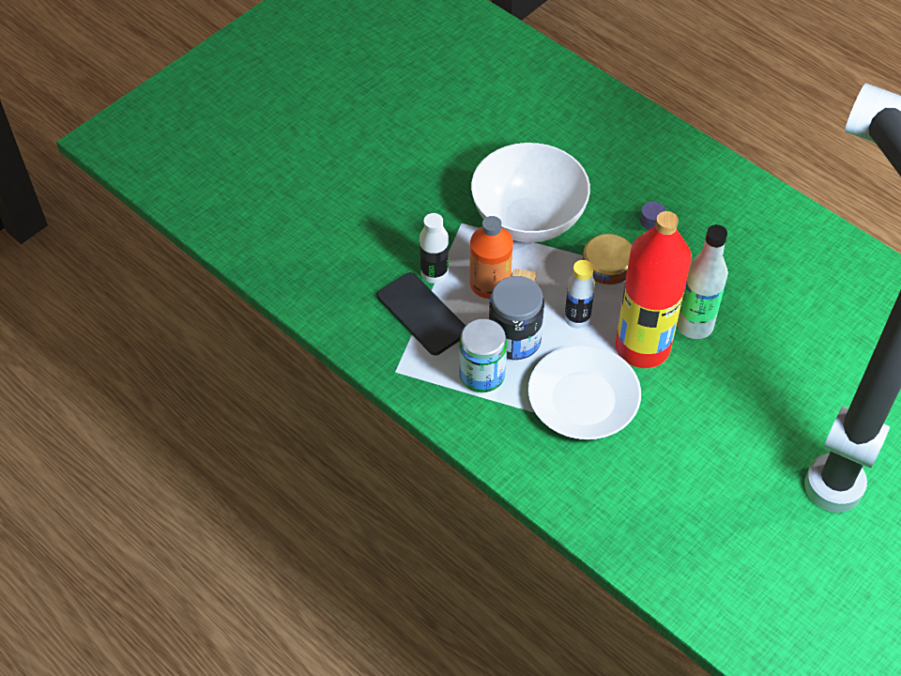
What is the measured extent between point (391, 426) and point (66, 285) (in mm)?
827

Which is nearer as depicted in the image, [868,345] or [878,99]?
[878,99]

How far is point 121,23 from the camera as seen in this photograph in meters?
3.591

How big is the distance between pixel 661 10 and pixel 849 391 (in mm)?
1739

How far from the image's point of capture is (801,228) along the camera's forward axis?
7.659ft

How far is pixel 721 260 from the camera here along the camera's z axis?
2073 millimetres

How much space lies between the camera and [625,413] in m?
2.107

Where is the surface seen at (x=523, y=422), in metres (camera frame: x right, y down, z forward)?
(0.111, 0.129, 2.118)

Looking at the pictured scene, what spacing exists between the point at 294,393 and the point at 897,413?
51.28 inches

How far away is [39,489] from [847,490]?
1.623 metres

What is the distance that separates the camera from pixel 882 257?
90.48 inches

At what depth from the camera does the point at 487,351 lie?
6.766ft

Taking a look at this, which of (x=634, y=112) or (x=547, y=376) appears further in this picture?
(x=634, y=112)

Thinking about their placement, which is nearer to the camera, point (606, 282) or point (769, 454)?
point (769, 454)

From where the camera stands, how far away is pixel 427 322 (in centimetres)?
221.6

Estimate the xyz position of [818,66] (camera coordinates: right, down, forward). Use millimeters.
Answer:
(929, -686, 3491)

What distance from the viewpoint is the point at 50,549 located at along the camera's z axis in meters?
2.730
